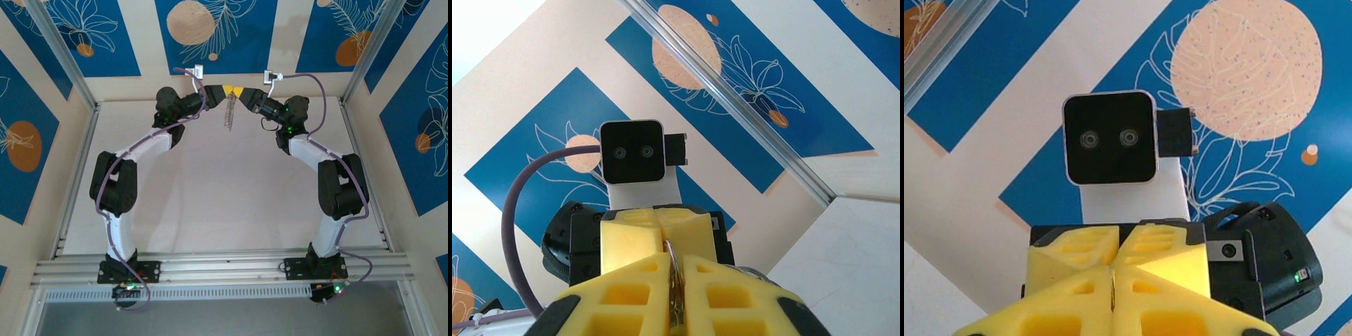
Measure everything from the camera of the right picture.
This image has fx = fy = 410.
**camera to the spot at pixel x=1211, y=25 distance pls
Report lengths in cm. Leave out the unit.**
64.5

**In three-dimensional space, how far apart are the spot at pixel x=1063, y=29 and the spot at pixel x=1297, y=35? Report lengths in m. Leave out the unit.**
0.373

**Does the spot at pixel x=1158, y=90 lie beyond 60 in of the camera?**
No.

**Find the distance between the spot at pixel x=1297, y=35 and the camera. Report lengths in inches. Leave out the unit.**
25.5

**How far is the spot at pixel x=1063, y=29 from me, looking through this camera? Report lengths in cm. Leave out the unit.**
64.6

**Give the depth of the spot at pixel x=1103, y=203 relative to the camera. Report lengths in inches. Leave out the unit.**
7.9

